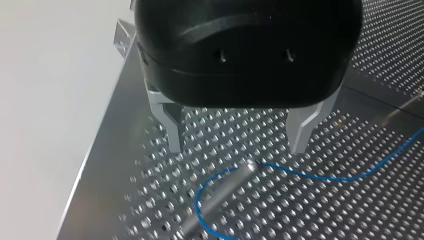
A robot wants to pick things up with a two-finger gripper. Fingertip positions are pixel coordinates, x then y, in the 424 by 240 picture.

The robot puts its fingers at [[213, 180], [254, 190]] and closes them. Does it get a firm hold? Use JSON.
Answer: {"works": true}

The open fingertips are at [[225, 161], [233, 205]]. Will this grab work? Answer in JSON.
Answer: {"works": true}

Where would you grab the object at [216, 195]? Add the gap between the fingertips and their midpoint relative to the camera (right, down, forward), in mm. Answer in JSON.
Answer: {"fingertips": [[221, 167], [247, 197]], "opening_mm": 27, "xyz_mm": [13, 37, 210]}

